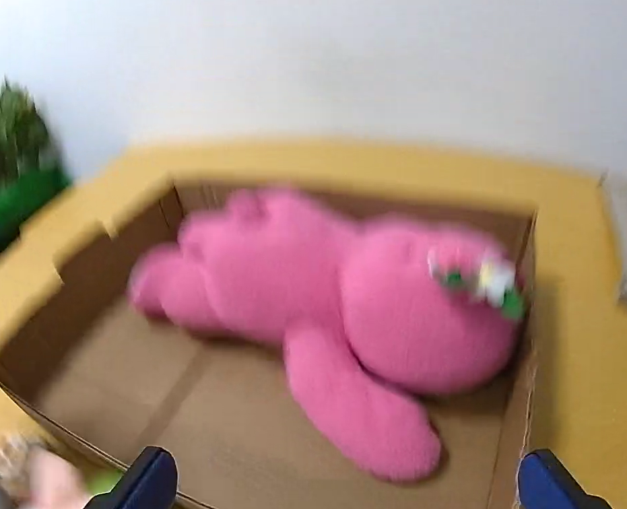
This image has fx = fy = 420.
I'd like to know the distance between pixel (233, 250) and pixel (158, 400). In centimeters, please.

It comes to 15 cm.

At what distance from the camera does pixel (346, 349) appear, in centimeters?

I'd say 28 cm.

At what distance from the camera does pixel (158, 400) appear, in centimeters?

The depth is 33 cm.

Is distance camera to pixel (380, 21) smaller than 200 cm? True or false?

true

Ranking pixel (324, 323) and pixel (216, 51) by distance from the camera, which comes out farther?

Pixel (216, 51) is deeper.

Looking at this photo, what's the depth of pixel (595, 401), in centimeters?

Close to 28 cm.

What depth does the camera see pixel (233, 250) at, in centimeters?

Pixel (233, 250) sits about 32 cm away.

